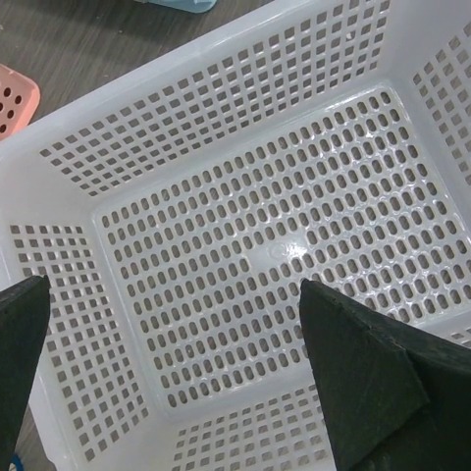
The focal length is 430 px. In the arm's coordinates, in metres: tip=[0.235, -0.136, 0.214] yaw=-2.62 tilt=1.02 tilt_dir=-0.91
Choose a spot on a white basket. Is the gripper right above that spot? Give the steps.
White basket: at (349, 146)
Where the gripper would land: (230, 292)
Gap right in the picture ≈ 0.096 m
Gap up in the picture ≈ 0.112 m
Picture right, in the arm's axes = (cos(yaw), sin(yaw)) = (cos(-2.62), sin(-2.62)) = (-0.867, -0.498)
Picture up, in the arm's axes = (-sin(yaw), cos(yaw)) = (0.498, -0.867)
Move = gap right × picture right + gap up × picture up = 0.096 × (-0.867, -0.498) + 0.112 × (0.498, -0.867) = (-0.027, -0.145) m
New position = tip + move = (0.235, -0.136) + (-0.027, -0.145) = (0.208, -0.281) m
Distance to move = √((-0.027)² + (-0.145)²) = 0.147 m
Lined up (within 0.02 m)? 0.147 ≥ 0.02, so no
